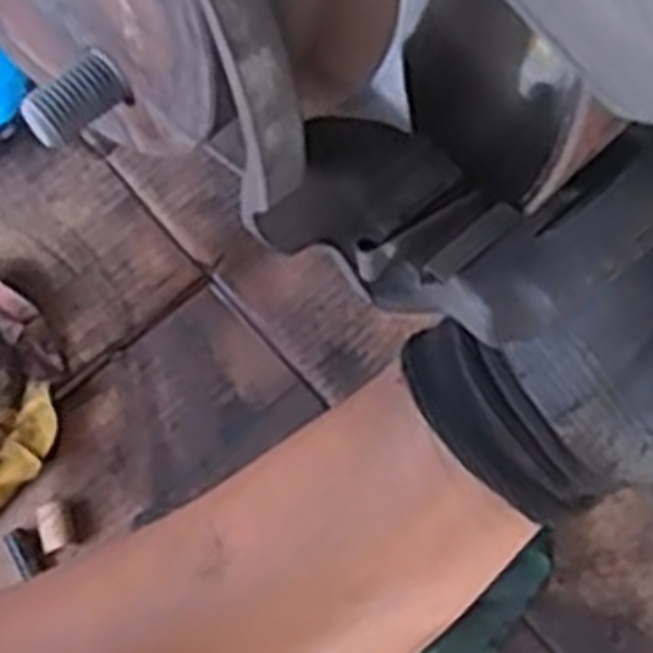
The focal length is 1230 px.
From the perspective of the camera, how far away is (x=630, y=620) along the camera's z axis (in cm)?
62.8

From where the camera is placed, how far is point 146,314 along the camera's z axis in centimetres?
65.7

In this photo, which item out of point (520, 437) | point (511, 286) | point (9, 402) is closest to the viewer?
point (511, 286)

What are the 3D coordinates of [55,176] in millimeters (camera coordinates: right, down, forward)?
(-150, -82, 679)

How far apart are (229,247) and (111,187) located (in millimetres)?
76

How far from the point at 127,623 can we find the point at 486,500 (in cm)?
10.2

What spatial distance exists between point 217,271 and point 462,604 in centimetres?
35.5

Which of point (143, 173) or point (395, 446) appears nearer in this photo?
point (395, 446)

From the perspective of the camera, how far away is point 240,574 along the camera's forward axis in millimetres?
328

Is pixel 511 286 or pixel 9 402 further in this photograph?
pixel 9 402

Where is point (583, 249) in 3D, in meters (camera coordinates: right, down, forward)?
(0.047, -0.014, 0.225)

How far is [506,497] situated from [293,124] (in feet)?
0.533

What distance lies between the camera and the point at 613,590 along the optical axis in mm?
631

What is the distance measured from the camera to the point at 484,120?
234 millimetres

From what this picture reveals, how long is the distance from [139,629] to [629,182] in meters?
0.183

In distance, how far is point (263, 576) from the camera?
327 millimetres

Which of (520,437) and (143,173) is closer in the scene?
(520,437)

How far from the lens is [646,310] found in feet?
0.971

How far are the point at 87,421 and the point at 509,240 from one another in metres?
0.450

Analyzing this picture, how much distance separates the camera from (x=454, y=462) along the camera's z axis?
1.046ft

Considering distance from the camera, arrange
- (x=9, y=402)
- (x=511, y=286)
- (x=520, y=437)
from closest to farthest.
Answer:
(x=511, y=286) < (x=520, y=437) < (x=9, y=402)

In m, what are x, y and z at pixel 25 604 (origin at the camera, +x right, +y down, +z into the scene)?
(-0.085, 0.078, 0.347)

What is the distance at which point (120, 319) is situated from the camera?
0.655 meters
